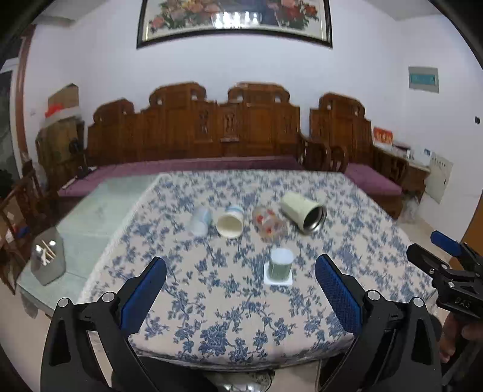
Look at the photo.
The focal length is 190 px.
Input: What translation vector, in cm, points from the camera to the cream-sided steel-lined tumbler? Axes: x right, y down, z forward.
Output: (16.4, 3.0, 46.5)
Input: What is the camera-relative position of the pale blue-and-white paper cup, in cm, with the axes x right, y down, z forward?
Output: (-10.7, 4.4, 47.8)
